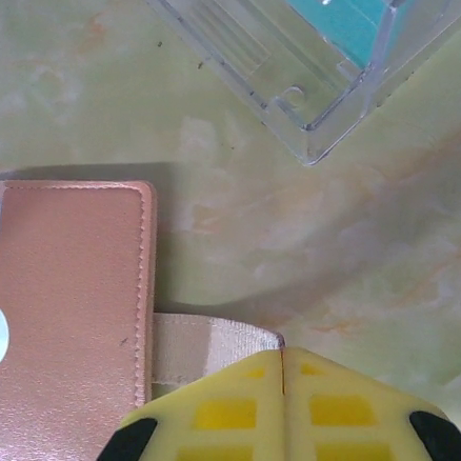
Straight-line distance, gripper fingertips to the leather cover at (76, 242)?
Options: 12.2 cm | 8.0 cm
8.0 cm
